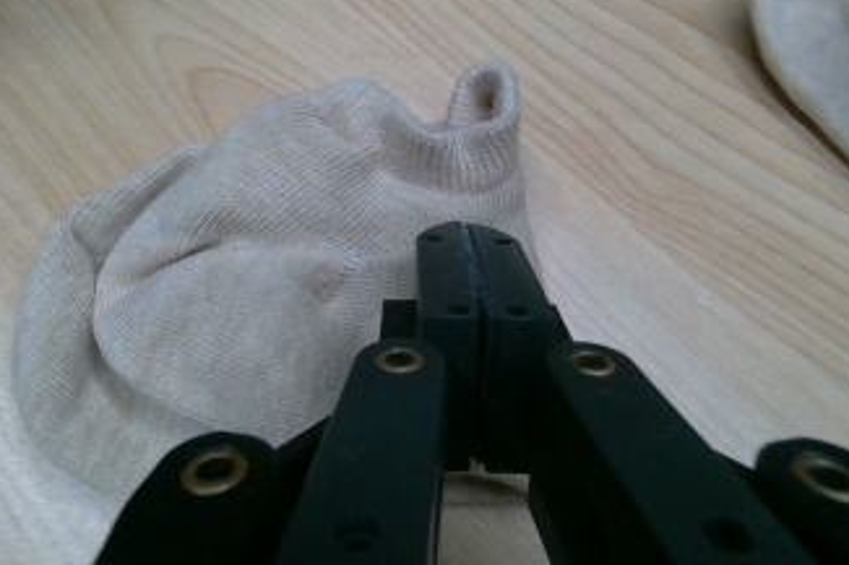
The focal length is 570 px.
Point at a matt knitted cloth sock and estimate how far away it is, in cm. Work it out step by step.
Location: (220, 272)
Edge pixels: (19, 404), (517, 149)
Span in pixels = sqrt((517 - 19)^2 + (404 - 149)^2) = 559 px
True span: about 9.3 cm
Depth = focal length * true span / span in pixels = 570 * 9.3 / 559 = 9.5 cm
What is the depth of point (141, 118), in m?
0.129
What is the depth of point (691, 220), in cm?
13.0
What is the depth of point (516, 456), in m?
0.075
